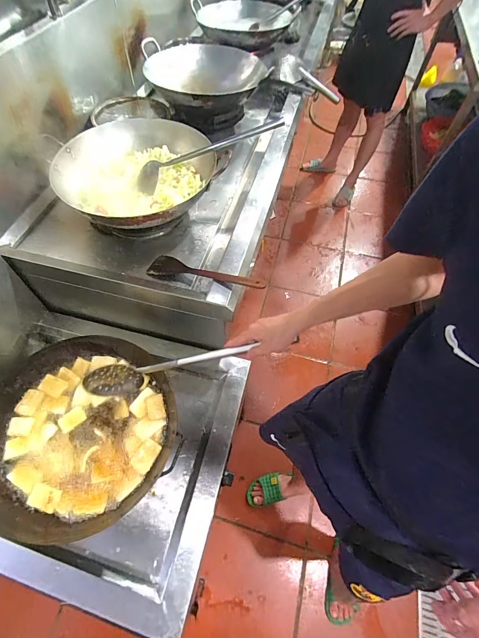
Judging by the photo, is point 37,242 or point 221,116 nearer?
point 37,242

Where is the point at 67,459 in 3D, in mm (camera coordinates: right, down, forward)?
(-430, 351, 738)

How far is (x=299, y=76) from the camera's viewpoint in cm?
154.1

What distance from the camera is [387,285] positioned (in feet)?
1.60

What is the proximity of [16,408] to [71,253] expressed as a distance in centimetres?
54.8

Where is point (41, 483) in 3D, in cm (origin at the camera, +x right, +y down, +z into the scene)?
(-47.6, 39.6, 70.7)

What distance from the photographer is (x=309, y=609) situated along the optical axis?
1.09 m

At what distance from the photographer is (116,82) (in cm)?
147.0

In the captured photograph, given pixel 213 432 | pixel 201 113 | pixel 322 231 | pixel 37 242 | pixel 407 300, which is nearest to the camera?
pixel 407 300

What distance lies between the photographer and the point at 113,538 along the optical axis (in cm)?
74.1

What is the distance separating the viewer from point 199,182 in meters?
1.02

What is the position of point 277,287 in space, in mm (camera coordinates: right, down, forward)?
(223, -184, 1871)

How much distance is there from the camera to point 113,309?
3.327 ft

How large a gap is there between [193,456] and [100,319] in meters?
0.58

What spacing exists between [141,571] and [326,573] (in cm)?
79.3

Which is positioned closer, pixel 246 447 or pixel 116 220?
pixel 116 220

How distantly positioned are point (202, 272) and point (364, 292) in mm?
485

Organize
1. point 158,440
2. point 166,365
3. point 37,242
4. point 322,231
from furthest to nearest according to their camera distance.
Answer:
point 322,231
point 37,242
point 158,440
point 166,365

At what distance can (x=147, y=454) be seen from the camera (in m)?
0.75

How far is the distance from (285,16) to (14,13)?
1.52m

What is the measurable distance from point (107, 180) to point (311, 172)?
6.249 ft

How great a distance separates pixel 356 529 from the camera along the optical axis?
486mm

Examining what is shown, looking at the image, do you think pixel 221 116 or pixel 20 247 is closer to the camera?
pixel 20 247
